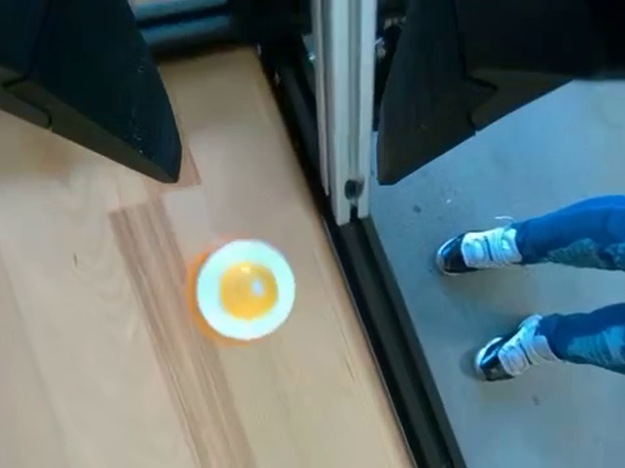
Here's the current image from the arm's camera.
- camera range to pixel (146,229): 7.9 in
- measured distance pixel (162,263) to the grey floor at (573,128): 60.3 in
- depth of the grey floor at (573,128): 53.8 in
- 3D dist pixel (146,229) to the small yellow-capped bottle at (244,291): 2.2 in
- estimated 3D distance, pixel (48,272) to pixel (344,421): 6.2 in
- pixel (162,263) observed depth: 7.9 in
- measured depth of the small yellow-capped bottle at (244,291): 8.0 in
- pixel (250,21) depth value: 8.5 in
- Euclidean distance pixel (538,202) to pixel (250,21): 50.7 in
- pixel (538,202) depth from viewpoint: 50.5 in
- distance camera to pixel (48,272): 7.4 in
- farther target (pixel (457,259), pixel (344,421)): pixel (457,259)
